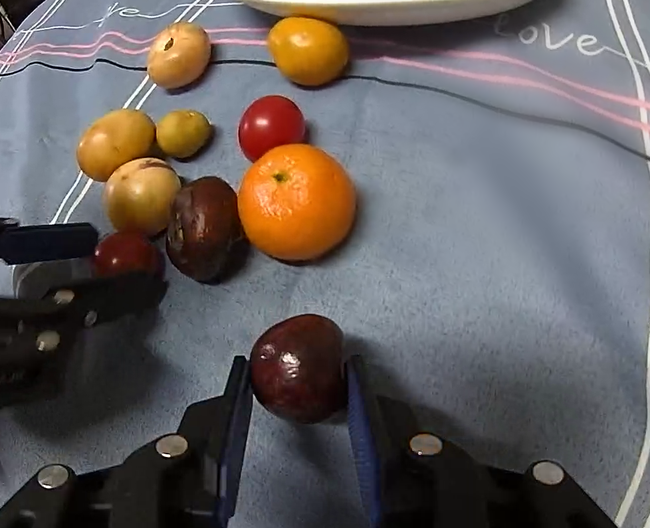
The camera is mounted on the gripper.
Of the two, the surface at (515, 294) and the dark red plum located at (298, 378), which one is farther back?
The surface at (515, 294)
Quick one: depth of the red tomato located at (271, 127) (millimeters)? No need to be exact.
Approx. 167 mm
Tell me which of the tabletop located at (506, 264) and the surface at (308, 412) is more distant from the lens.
The tabletop located at (506, 264)
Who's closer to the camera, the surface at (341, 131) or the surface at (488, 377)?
The surface at (488, 377)
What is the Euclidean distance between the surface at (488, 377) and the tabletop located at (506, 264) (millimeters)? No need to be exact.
Approx. 42 mm
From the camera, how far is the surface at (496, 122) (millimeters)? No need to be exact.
Approx. 165 mm
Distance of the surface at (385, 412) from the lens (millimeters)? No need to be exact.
Approx. 91 mm
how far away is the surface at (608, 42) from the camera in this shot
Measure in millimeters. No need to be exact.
Approx. 166 mm
